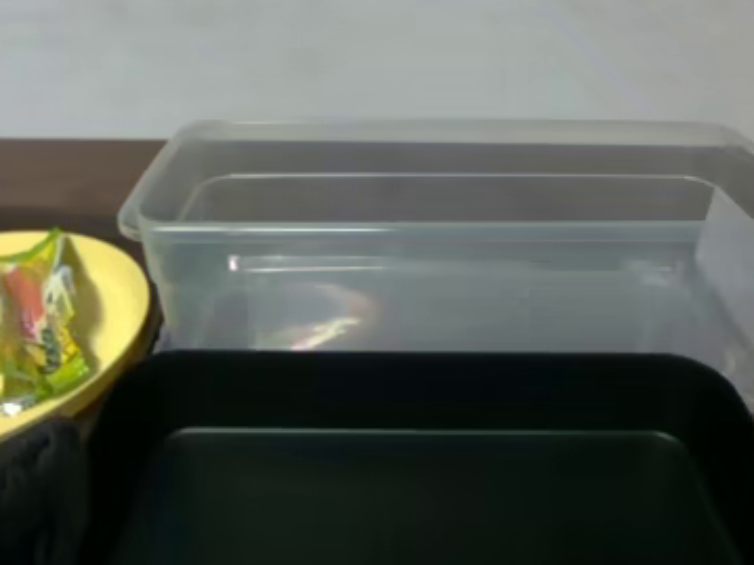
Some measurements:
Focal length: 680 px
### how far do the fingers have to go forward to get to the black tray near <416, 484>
Looks like 14.7 cm.

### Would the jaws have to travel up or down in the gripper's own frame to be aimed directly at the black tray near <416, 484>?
It's down.

